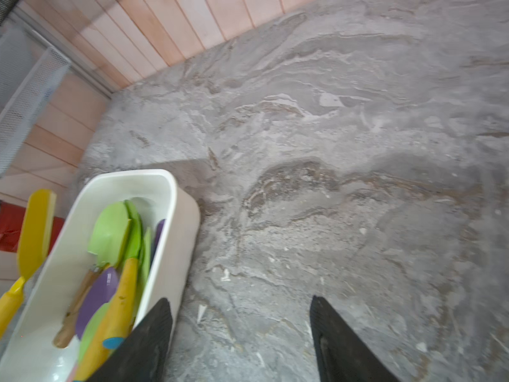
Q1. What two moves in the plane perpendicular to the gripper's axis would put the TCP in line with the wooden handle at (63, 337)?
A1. Left 25.8 cm / down 22.7 cm.

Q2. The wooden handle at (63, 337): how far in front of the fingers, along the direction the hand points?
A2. 11.9 cm.

